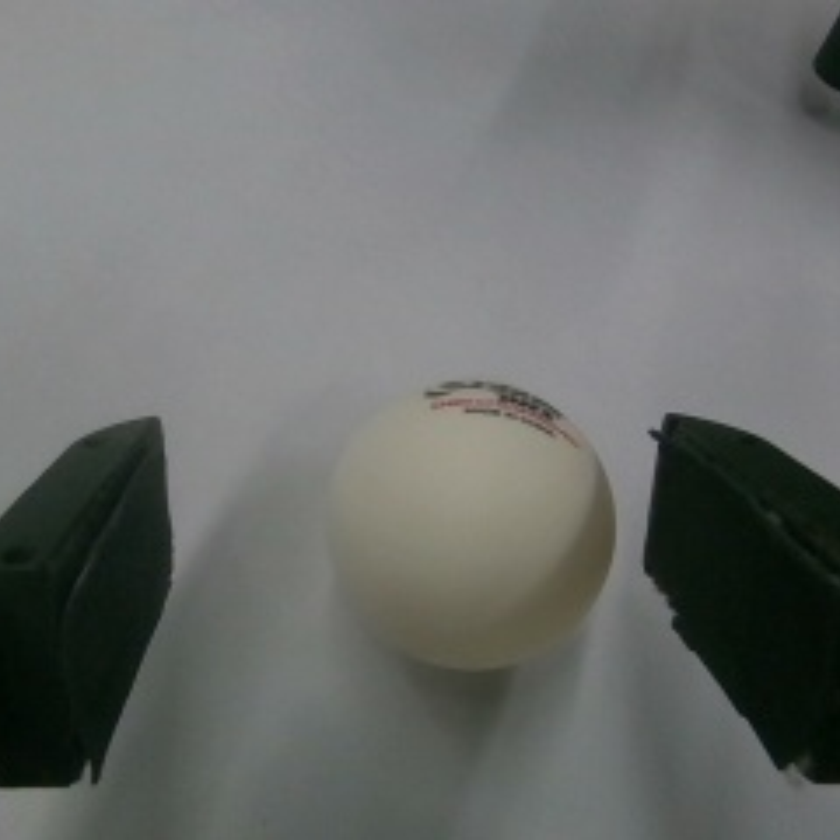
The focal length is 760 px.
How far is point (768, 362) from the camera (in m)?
0.168
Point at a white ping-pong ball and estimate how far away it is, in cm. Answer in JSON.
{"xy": [474, 526], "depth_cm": 9.6}
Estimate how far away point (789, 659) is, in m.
0.072
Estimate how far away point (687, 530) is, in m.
0.089
